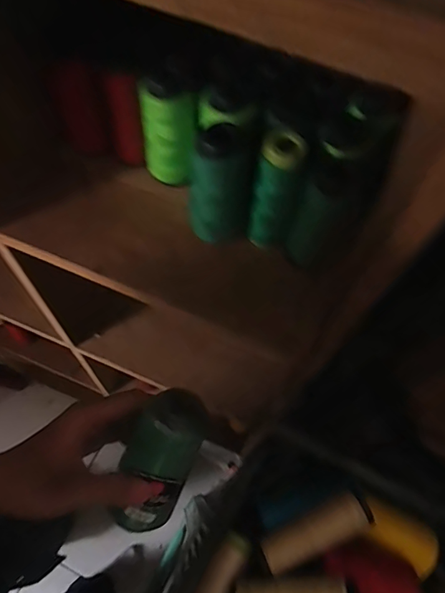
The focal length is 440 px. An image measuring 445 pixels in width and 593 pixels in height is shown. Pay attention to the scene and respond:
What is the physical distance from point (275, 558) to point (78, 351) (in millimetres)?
447

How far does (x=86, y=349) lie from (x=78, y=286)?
17.0 cm

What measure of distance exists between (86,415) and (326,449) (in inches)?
11.60

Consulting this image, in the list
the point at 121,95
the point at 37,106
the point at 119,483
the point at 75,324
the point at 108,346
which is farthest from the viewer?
the point at 75,324

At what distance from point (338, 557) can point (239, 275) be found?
11.37 inches

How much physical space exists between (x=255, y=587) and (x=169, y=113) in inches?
16.84

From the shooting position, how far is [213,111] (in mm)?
353

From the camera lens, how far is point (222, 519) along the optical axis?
0.48 m

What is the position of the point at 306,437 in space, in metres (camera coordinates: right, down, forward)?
(0.099, 0.165, 0.518)

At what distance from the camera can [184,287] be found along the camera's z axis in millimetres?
472

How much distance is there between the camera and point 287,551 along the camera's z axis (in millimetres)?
412

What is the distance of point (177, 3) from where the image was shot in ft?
0.52

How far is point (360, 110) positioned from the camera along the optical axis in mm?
369

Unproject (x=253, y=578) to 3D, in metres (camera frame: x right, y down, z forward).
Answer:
(0.029, 0.262, 0.412)

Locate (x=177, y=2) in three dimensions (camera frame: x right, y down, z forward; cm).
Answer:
(-1.6, -10.6, 16.0)

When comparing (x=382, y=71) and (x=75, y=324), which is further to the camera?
(x=75, y=324)

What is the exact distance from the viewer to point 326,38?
0.494 feet

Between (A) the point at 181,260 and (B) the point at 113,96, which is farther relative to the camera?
(A) the point at 181,260

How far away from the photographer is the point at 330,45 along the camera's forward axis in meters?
0.15

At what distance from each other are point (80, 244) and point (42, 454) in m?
0.20

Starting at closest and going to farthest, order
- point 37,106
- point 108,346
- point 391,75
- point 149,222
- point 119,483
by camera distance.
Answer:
1. point 391,75
2. point 119,483
3. point 149,222
4. point 37,106
5. point 108,346

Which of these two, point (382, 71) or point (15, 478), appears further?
point (15, 478)

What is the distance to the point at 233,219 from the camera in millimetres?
398
